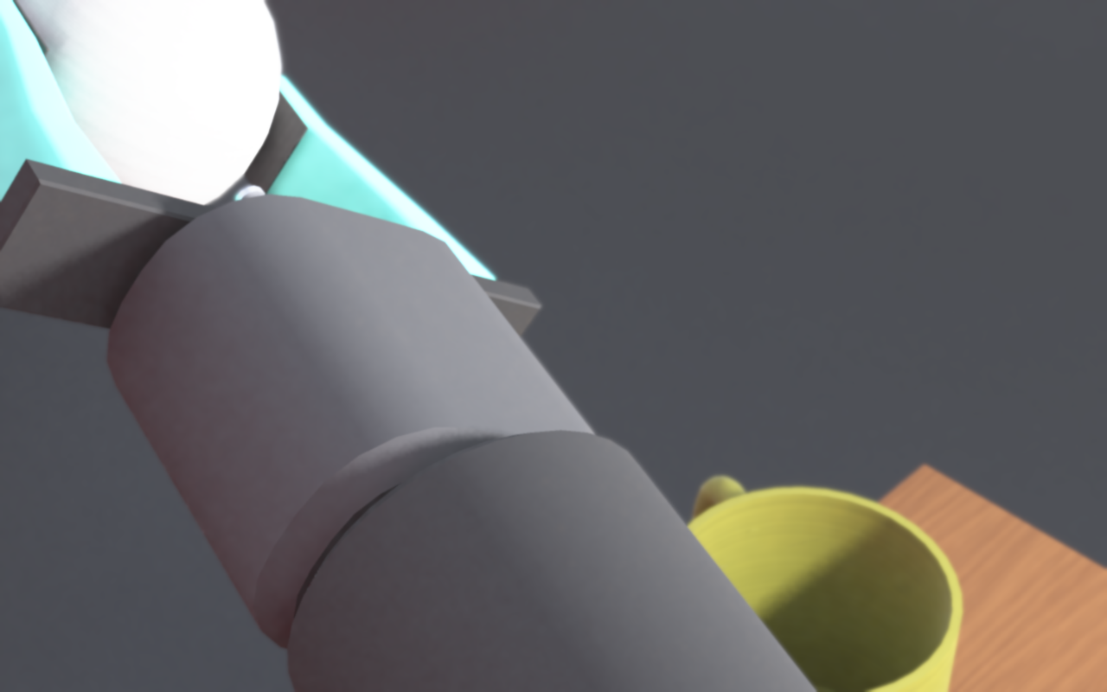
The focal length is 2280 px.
The mug at (x=837, y=584) is how far from the camera, in cm? Reply in plain English. About 75.1 centimeters from the camera.
What's the camera depth reading for pixel (x=1067, y=206), in cm? Reply in plain English. Estimated at 208.7 centimeters.
I'd like the distance from the camera to pixel (x=901, y=76). Answer in cm. Reply in plain English. Looks like 225.1 centimeters.
